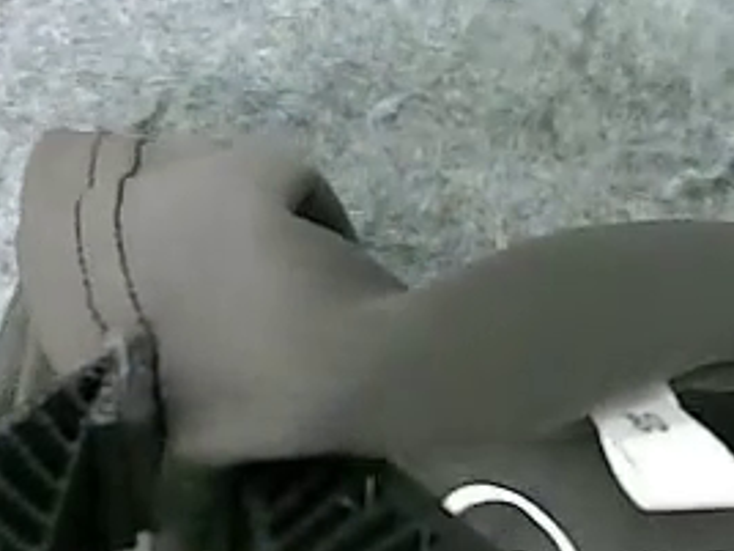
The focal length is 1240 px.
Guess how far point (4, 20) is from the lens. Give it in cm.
Around 22.2 centimetres
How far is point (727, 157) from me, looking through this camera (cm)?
Around 23.5 centimetres
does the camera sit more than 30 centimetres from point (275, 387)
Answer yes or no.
No
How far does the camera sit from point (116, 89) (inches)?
Around 8.8 inches
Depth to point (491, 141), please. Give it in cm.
Around 23.1 centimetres
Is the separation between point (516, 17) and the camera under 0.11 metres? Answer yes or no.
No
